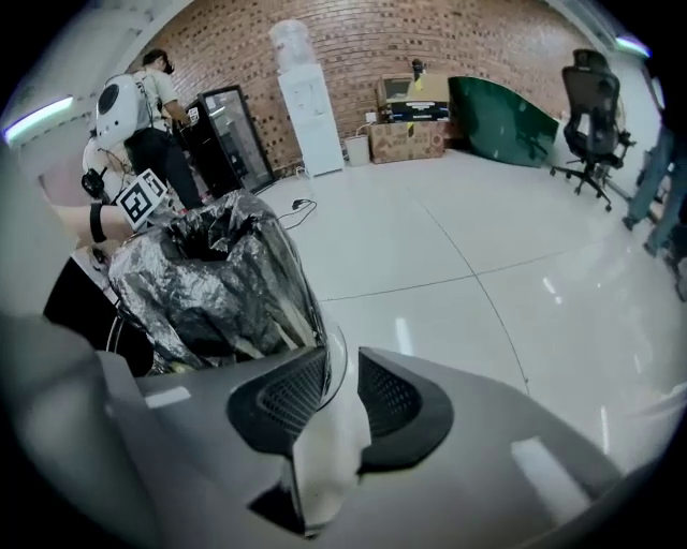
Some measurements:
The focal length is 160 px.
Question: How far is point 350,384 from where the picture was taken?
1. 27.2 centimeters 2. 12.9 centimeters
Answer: 1. 27.2 centimeters

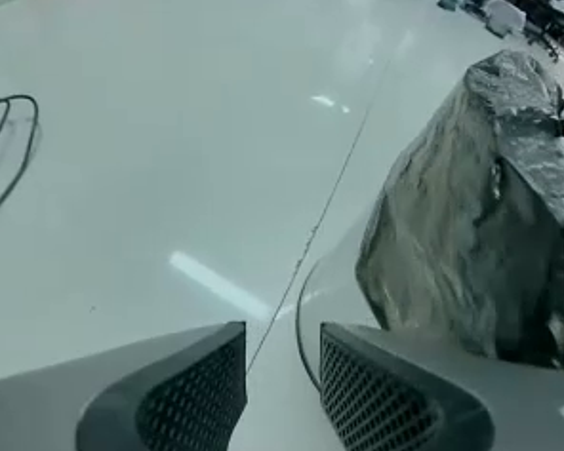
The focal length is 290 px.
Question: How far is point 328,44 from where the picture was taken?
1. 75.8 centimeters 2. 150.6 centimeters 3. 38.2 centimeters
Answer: 1. 75.8 centimeters

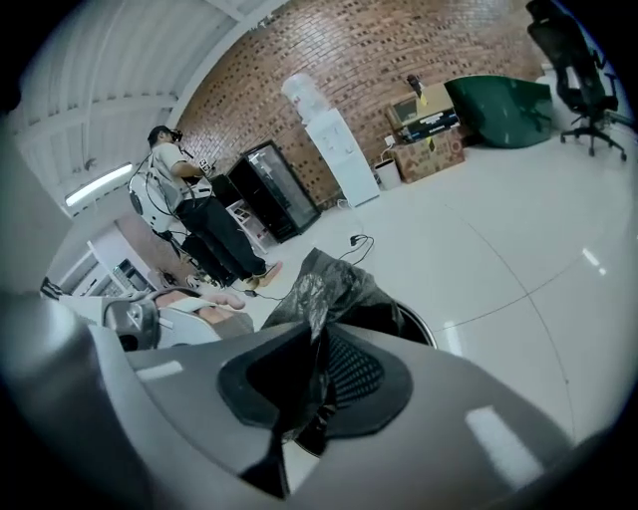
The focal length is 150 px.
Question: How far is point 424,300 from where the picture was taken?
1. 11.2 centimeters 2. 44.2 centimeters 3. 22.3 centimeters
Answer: 2. 44.2 centimeters

